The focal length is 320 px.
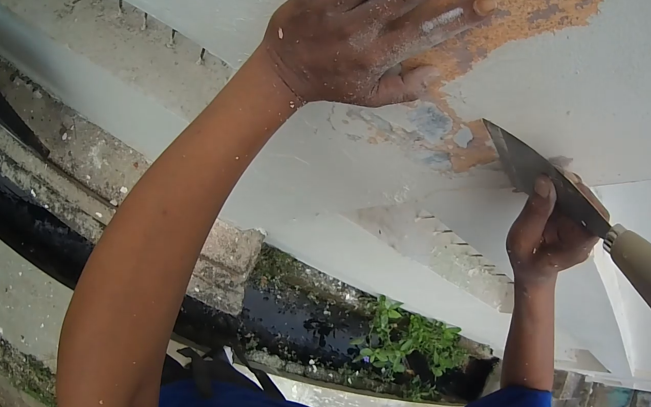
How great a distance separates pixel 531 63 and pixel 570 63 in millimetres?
24

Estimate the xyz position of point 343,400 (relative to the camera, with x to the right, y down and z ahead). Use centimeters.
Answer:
(7.0, 105.1, 145.2)

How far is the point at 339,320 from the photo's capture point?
6.756 feet

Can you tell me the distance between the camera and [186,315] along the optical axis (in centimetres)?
146.4

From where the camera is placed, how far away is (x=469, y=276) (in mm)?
895

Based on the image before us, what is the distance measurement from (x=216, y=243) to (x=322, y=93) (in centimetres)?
93.3

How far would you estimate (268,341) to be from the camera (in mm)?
1751

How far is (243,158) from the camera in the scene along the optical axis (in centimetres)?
18.8

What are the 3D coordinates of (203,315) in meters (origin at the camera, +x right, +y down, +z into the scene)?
(-0.695, 0.600, 1.574)

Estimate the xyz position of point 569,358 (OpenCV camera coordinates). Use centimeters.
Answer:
(195.1, 124.2, 174.2)

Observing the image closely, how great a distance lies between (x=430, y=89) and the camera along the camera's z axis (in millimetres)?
207

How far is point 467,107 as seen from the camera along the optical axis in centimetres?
20.2

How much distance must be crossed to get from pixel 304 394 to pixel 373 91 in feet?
5.049

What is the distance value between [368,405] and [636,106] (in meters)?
1.906

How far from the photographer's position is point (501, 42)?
0.142m

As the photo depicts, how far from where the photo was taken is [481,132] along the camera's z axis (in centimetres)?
21.9
